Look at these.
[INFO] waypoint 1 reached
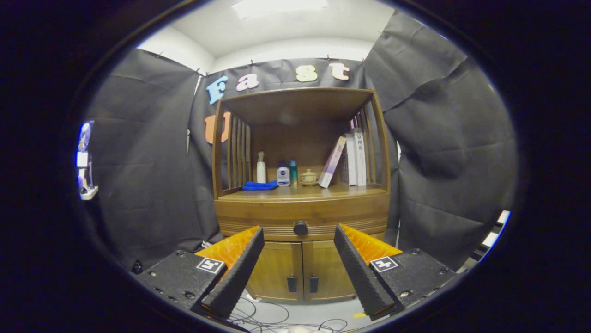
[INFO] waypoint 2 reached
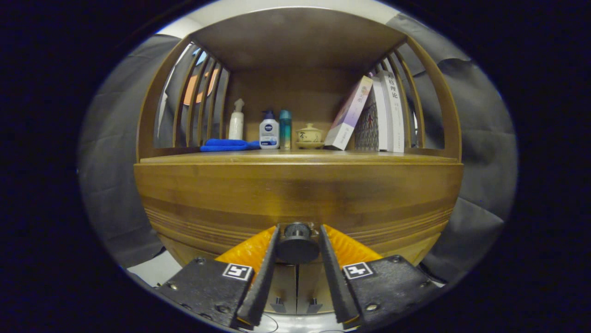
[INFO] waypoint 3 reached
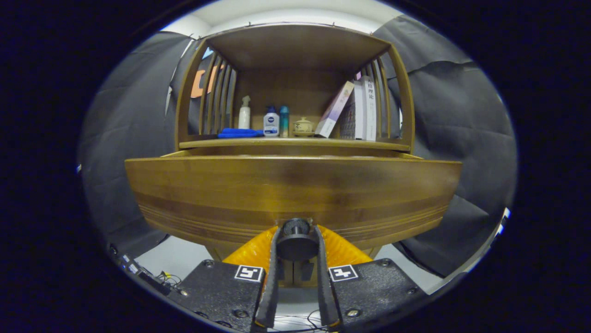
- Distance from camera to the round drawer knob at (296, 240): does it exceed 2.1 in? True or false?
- true
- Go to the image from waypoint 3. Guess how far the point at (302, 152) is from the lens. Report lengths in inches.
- 11.2 in
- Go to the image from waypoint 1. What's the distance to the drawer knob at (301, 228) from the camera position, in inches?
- 14.0 in
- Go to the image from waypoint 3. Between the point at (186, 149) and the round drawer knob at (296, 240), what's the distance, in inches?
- 12.3 in
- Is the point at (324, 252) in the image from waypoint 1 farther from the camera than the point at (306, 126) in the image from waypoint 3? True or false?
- false
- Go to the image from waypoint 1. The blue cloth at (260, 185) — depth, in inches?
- 24.4 in
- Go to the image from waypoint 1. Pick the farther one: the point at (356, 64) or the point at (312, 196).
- the point at (356, 64)
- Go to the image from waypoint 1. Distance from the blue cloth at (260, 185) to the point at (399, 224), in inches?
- 41.2 in
